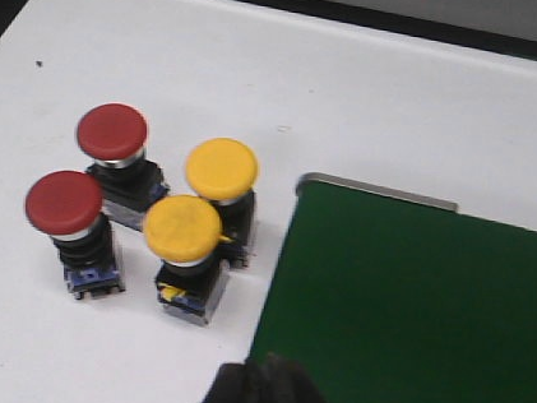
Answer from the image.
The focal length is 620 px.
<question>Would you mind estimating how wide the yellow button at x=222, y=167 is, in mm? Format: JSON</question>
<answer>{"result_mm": 36}</answer>
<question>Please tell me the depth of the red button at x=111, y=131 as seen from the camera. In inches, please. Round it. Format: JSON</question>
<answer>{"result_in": 13}</answer>
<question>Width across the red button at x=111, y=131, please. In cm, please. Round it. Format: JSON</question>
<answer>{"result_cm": 4}</answer>
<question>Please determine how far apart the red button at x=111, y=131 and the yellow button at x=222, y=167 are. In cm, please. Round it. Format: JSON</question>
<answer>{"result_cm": 6}</answer>
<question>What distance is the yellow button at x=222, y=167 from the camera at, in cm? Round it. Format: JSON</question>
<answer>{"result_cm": 32}</answer>
